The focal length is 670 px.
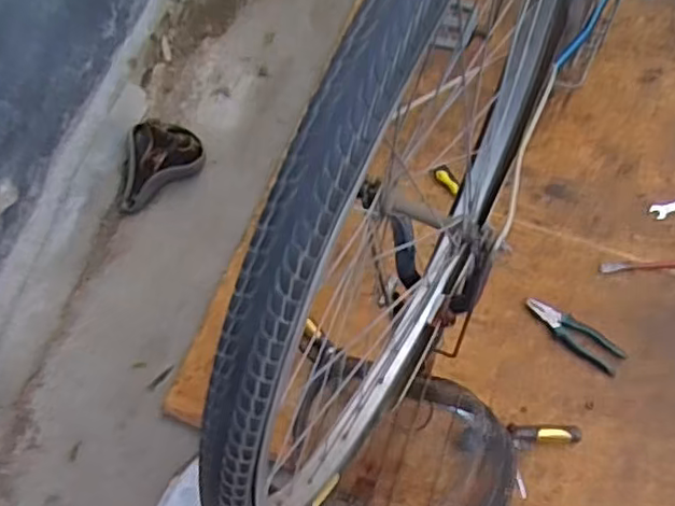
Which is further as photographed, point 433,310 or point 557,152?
point 557,152

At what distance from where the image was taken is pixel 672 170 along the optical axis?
1.364 meters

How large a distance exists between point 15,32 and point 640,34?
1.288 meters

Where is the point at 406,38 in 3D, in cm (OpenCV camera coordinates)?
(2.8, -8.8, 27.7)

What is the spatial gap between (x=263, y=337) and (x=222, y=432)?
0.196 ft

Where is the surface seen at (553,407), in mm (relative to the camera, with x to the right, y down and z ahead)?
(388, 278, 1226)

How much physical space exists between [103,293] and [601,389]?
1011 mm

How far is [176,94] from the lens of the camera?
1.609 meters

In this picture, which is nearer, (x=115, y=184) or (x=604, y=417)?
(x=604, y=417)

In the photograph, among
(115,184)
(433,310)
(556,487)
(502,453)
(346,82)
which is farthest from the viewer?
(115,184)

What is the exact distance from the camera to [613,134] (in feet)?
4.613

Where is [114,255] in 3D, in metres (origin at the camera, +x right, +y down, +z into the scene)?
(-0.486, 0.006, 1.448)

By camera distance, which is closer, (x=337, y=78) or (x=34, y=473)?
(x=337, y=78)

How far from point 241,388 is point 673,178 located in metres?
1.285

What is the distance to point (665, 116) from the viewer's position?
1.407 m

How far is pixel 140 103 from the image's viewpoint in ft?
5.018

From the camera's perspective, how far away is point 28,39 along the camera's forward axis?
1.300 meters

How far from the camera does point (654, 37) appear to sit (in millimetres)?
1478

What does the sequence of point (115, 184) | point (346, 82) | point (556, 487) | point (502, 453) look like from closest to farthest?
point (346, 82), point (502, 453), point (556, 487), point (115, 184)

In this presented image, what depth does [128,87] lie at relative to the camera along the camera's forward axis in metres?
1.540

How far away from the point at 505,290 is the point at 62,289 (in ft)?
2.991

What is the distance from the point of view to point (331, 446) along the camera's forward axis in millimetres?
643

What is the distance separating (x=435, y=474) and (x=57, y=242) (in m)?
0.981
